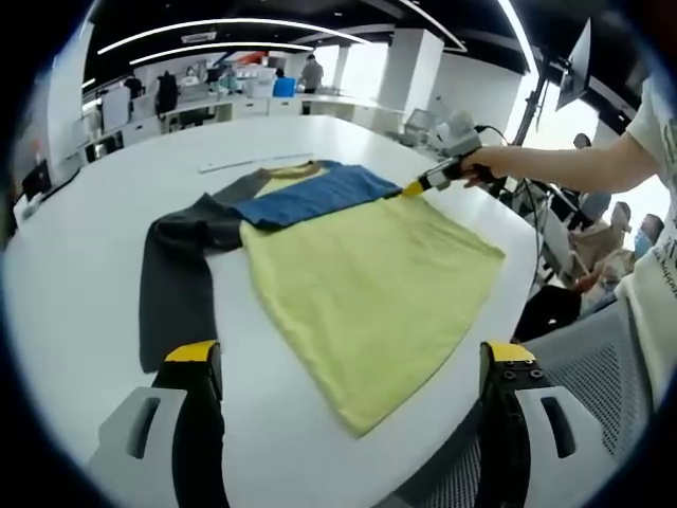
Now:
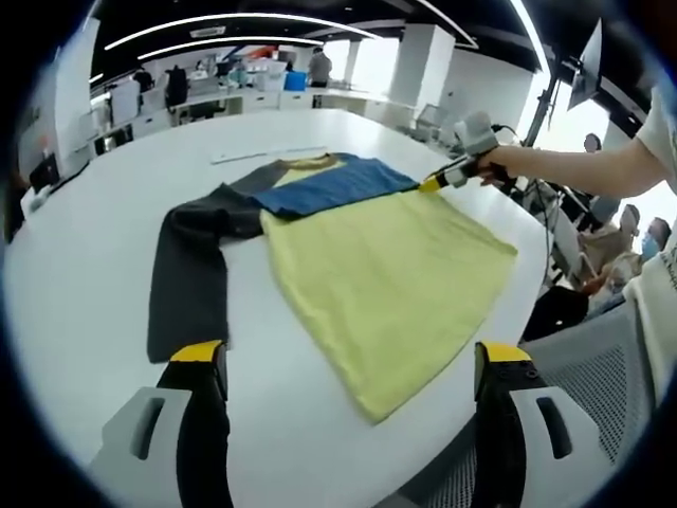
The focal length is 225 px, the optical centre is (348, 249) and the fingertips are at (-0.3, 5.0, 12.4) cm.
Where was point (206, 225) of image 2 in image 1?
[188, 237]
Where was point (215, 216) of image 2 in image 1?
[195, 228]
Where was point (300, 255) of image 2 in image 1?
[281, 267]
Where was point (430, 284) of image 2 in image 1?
[413, 291]
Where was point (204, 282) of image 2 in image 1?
[191, 290]
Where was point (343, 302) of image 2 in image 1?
[323, 313]
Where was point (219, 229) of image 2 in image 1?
[201, 240]
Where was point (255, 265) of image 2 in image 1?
[237, 276]
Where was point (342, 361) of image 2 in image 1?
[323, 374]
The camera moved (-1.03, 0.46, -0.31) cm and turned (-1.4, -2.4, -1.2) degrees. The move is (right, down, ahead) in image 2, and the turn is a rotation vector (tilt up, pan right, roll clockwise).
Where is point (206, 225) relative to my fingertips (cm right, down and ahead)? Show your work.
Match in image 1: (188, 237)
Lens distortion: too large to triangulate
Depth ~ 22.5 cm
Right of the camera ~ -16.6 cm
Down from the camera ~ -2.8 cm
Offset = (right, down, depth) - fingertips = (-16.6, -2.8, 22.5) - (-0.3, 5.0, 12.4) = (-16.3, -7.8, 10.1) cm
Between the fingers? no
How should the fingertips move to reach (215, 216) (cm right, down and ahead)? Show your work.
Match in image 1: (195, 228)
Lens distortion: too large to triangulate
Depth ~ 22.4 cm
Right of the camera ~ -15.3 cm
Down from the camera ~ -3.8 cm
Offset = (right, down, depth) - fingertips = (-15.3, -3.8, 22.4) - (-0.3, 5.0, 12.4) = (-15.0, -8.8, 10.0) cm
Between the fingers? no
